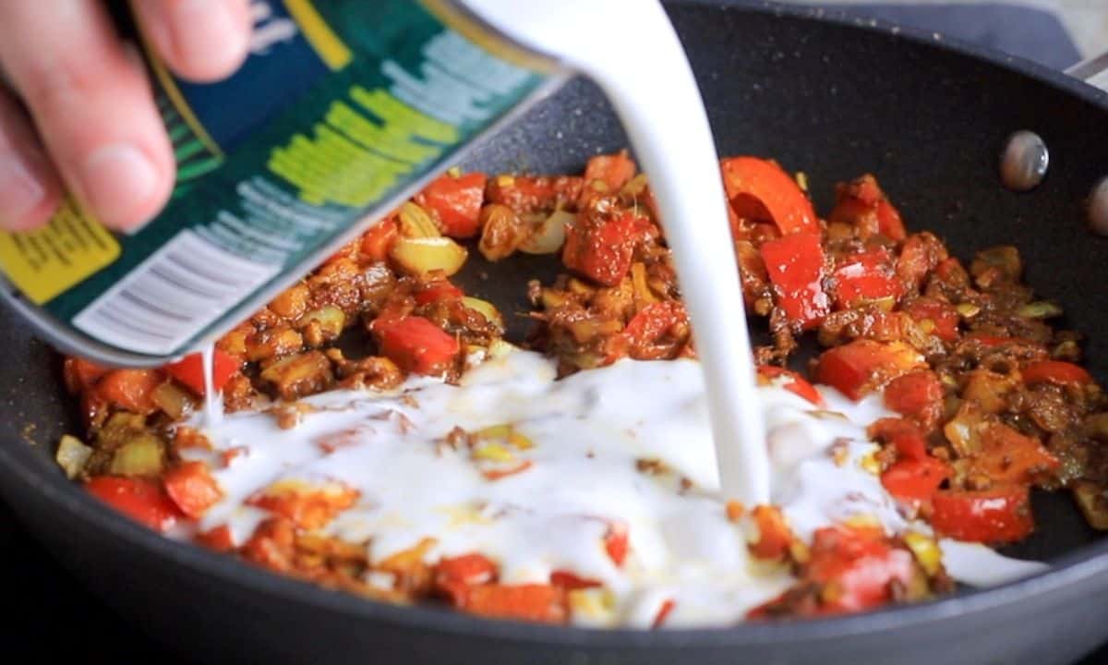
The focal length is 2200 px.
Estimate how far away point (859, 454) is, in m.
0.532
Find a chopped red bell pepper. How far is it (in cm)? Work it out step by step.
Location: (515, 602)
Edges: (453, 598), (567, 606)
Span in pixels = √((567 - 453)² + (606 - 598)²) = 114 px
Actual span ≈ 2.4 cm
Distance from the camera = focal length × actual span / span in pixels = 2200 × 2.4 / 114 = 46.3 cm
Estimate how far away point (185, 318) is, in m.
0.464
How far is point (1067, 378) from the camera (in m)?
0.578
